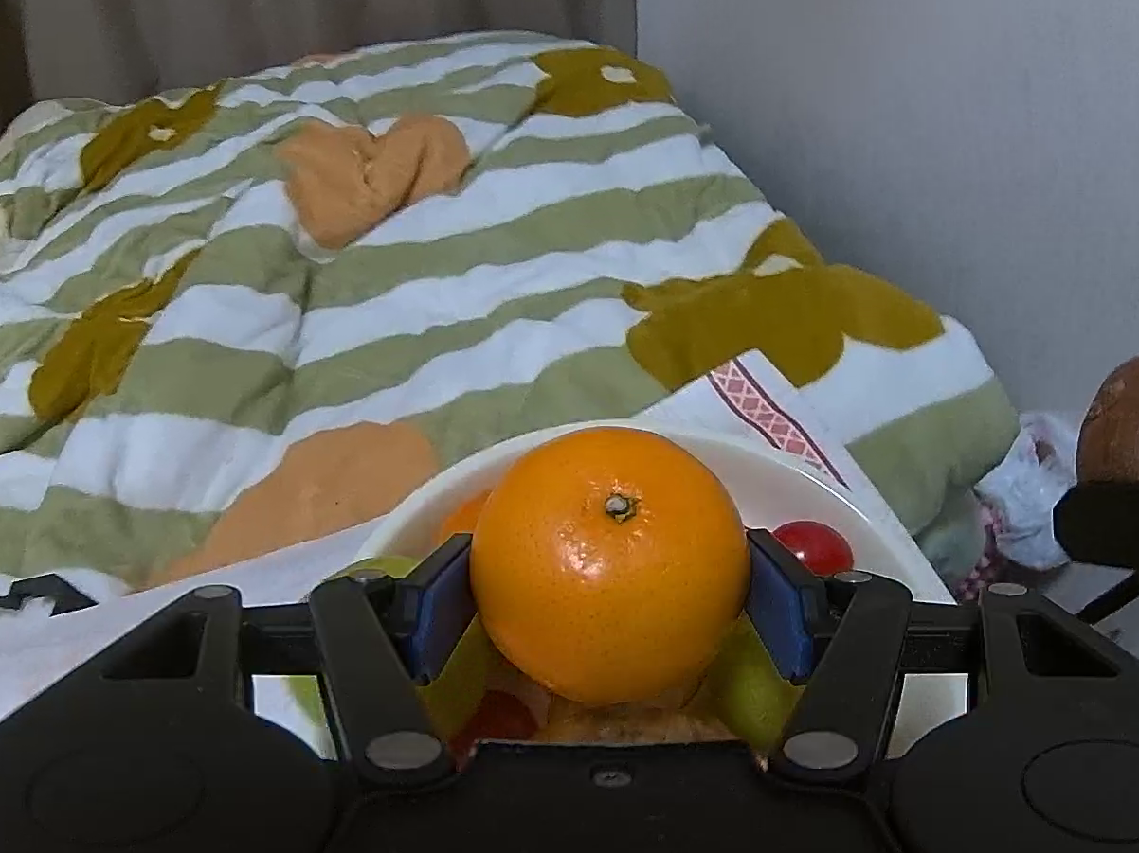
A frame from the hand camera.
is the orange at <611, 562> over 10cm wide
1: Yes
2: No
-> 2: No
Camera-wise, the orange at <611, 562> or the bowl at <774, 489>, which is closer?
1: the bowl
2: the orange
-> 2: the orange
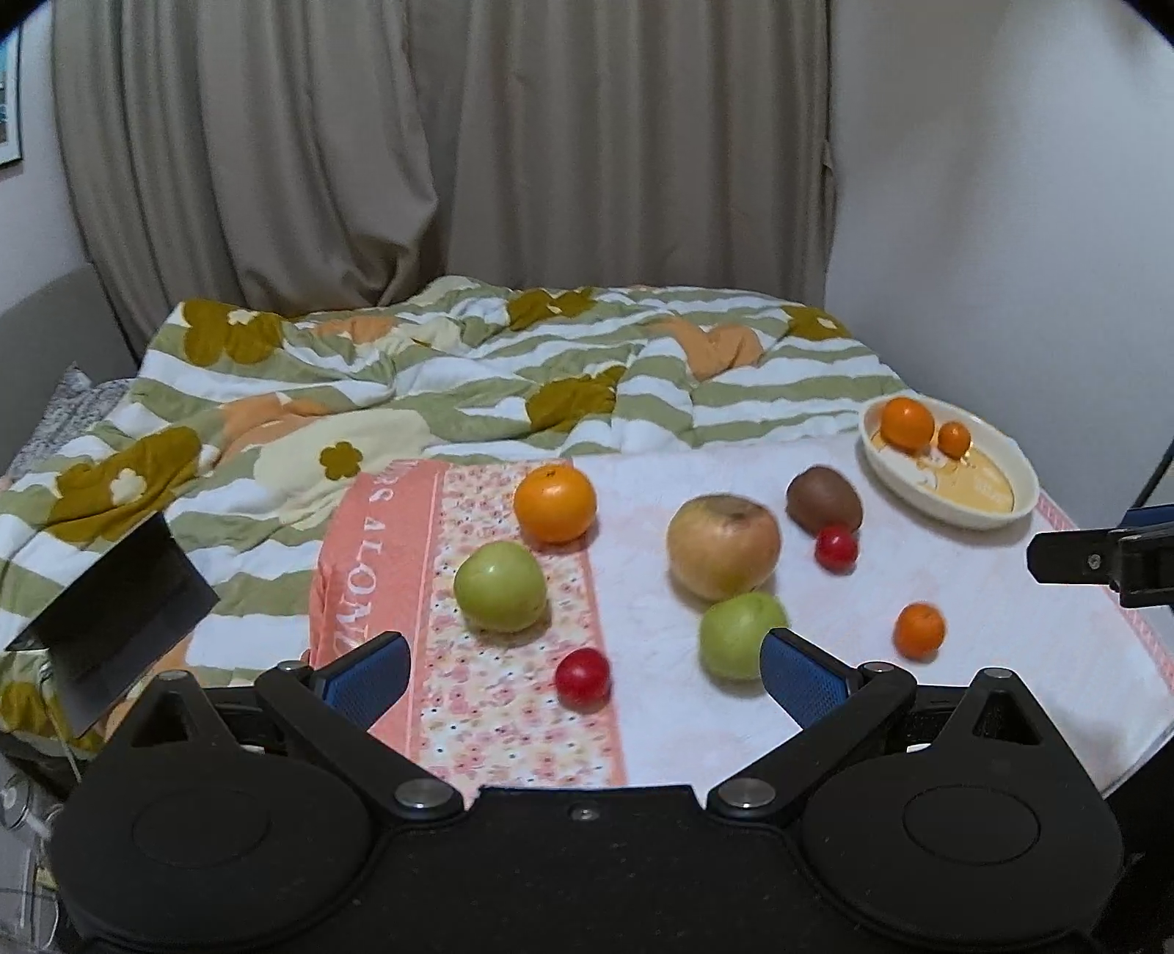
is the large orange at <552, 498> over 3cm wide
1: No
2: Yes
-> 2: Yes
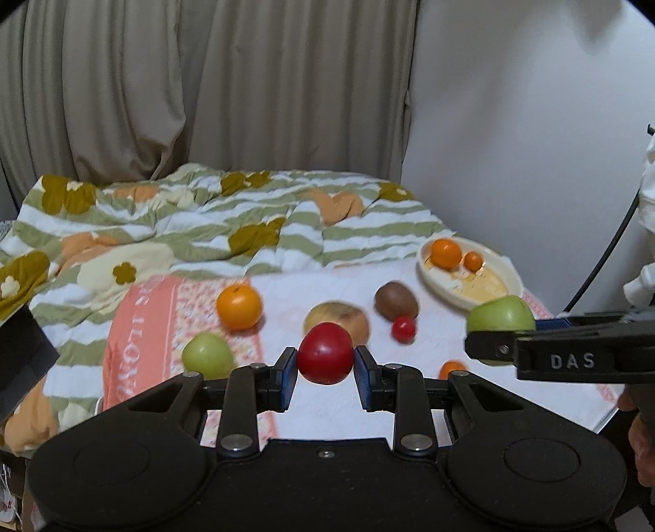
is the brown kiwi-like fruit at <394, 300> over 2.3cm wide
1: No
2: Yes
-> 2: Yes
